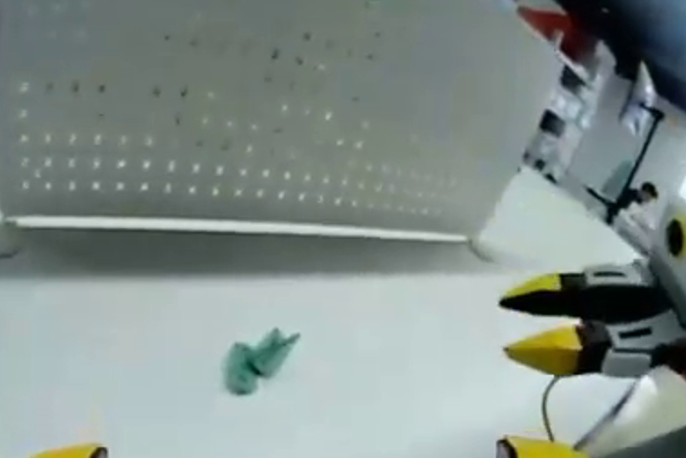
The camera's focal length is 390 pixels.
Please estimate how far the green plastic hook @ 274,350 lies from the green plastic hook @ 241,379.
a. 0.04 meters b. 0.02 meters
a
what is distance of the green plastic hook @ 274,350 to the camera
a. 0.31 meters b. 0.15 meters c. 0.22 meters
a
